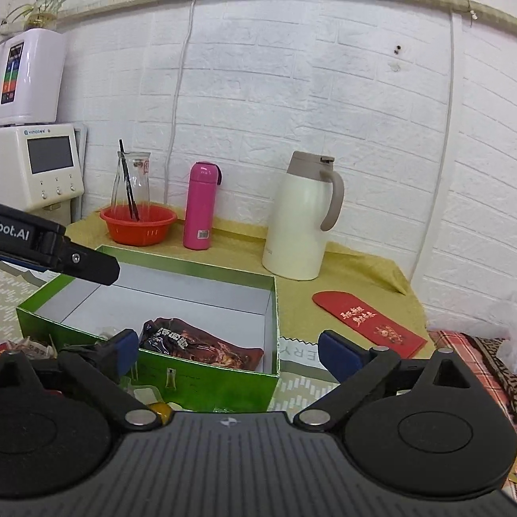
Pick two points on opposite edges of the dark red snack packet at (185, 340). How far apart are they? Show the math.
Real size ≈ 14.4 cm
Edges: (143, 329), (260, 359)
Size in the image = √((260 − 143)² + (359 − 329)²) = 121 px
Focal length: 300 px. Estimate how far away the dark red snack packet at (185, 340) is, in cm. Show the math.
Distance = focal length × real size ÷ size in the image = 300 × 14.4 ÷ 121 = 35.7 cm
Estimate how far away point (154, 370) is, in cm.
24.5
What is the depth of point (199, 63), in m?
0.609
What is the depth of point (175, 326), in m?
0.356
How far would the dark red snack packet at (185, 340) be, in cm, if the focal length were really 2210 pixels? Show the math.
Distance = focal length × real size ÷ size in the image = 2210 × 14.4 ÷ 121 = 263.0 cm
